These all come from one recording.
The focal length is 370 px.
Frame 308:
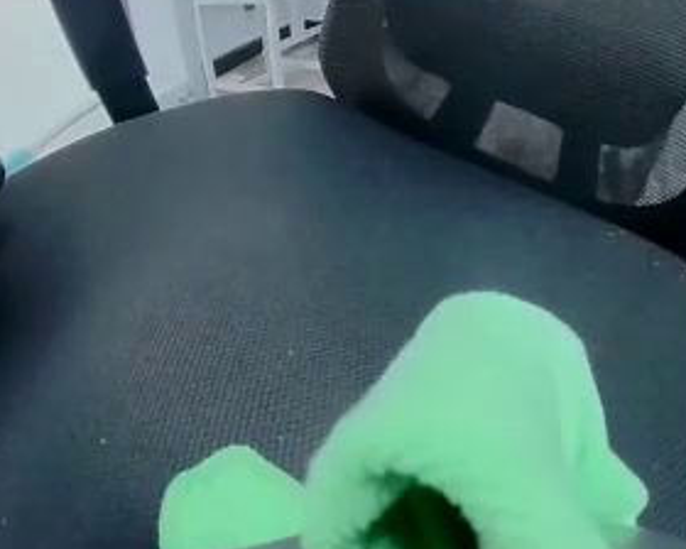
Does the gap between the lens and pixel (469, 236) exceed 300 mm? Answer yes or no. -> no
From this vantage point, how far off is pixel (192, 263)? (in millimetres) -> 209 mm
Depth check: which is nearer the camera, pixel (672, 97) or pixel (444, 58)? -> pixel (672, 97)
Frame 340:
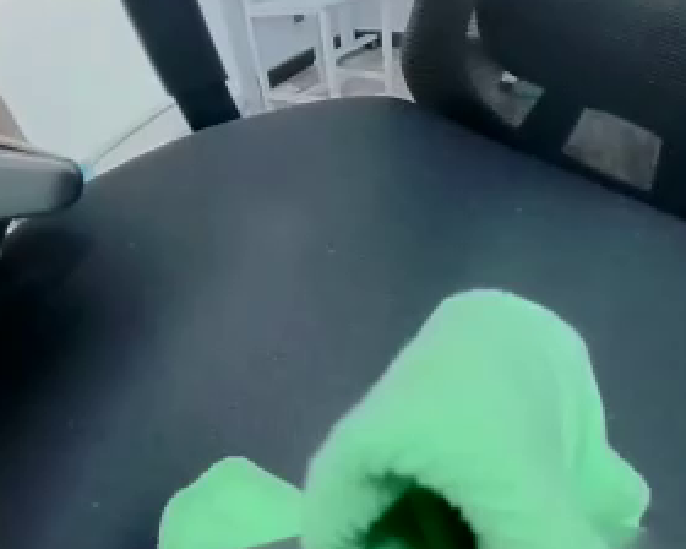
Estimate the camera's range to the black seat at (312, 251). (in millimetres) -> 199 mm
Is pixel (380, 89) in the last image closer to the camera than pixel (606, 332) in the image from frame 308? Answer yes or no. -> no
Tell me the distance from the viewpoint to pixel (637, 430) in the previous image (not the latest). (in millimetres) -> 103 mm
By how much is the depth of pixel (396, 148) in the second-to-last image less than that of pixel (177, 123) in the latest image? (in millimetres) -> 1160 mm
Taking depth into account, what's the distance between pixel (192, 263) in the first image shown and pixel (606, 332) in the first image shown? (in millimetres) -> 219 mm
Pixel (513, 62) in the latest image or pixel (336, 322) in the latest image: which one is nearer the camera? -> pixel (336, 322) in the latest image
